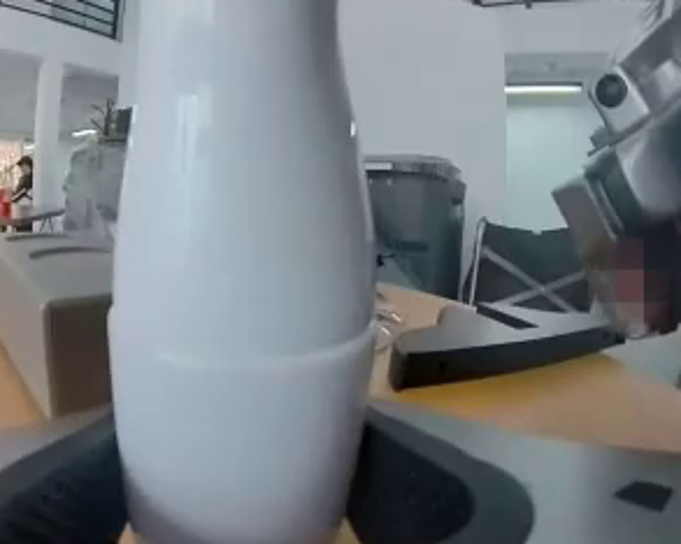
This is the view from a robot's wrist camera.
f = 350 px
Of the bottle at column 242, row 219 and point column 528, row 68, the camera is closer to the bottle at column 242, row 219.
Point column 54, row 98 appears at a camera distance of 10.2 ft.
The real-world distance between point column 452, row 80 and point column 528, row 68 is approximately 8.3 ft.
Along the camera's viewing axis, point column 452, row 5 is 7.5 ft out.
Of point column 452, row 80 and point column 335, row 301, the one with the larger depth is point column 452, row 80.
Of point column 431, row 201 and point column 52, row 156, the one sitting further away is point column 52, row 156.
